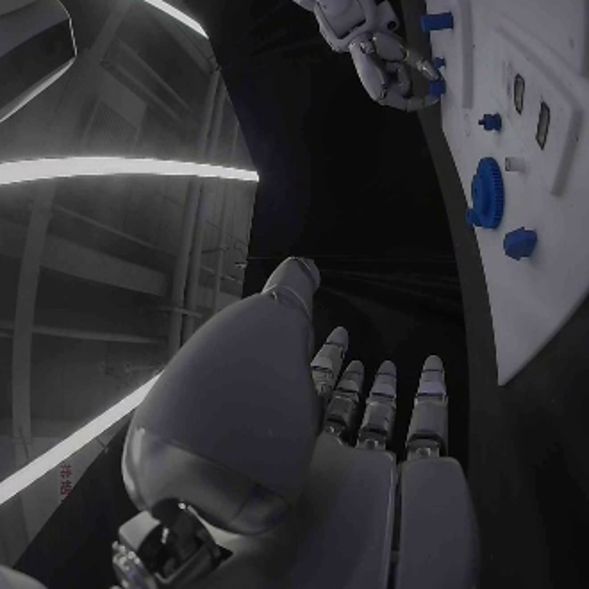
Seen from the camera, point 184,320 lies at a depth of 2022 millimetres.
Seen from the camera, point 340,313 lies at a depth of 997 millimetres.
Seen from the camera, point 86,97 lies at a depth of 1515 millimetres.
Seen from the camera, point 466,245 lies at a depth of 297 millimetres.
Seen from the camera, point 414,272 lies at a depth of 951 millimetres.
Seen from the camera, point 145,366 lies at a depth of 2129 millimetres.
